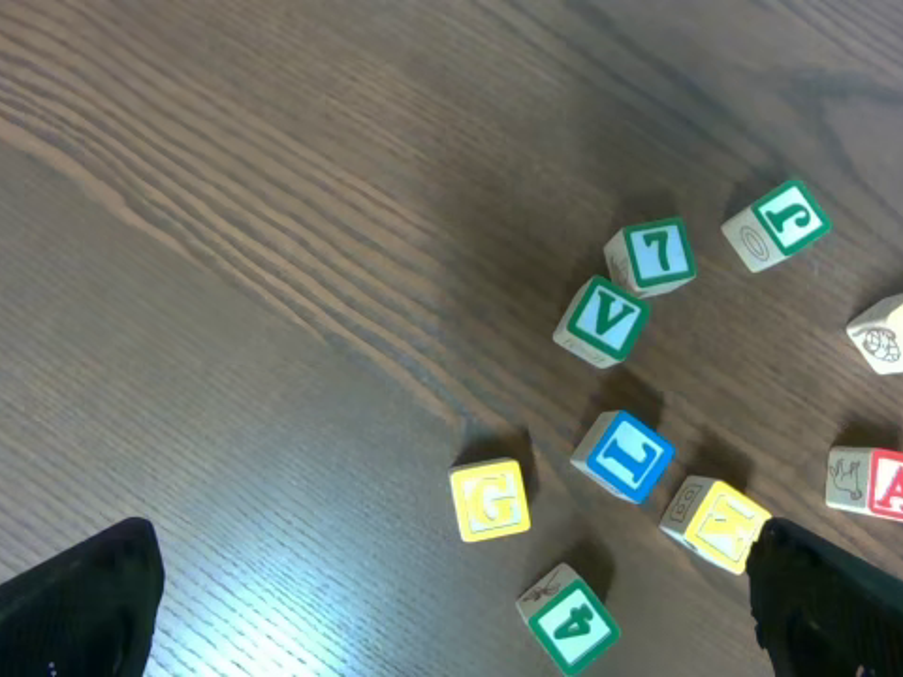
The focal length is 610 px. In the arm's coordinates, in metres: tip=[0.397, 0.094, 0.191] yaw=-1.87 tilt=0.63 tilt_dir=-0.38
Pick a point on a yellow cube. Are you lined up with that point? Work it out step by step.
Yellow cube: pixel (486, 482)
Going straight down, the gripper lands at: (422, 483)
Offset right in the image: about 0.028 m
Offset up in the image: about 0.002 m
Image right, in the arm's axes = (cos(yaw), sin(yaw)) = (cos(-1.87), sin(-1.87)) = (-0.295, -0.956)
Image up, in the arm's axes = (-sin(yaw), cos(yaw)) = (0.956, -0.295)
Move = offset right * image right + offset up * image up = 0.028 * (-0.295, -0.956) + 0.002 * (0.956, -0.295) = (-0.006, -0.027) m
Goal = tip + move = (0.397, 0.094) + (-0.006, -0.027) = (0.391, 0.067) m
Length of the move = sqrt((-0.006)^2 + (-0.027)^2) = 0.028 m
Lined up (within 0.02 m)? 0.028 >= 0.02, so no
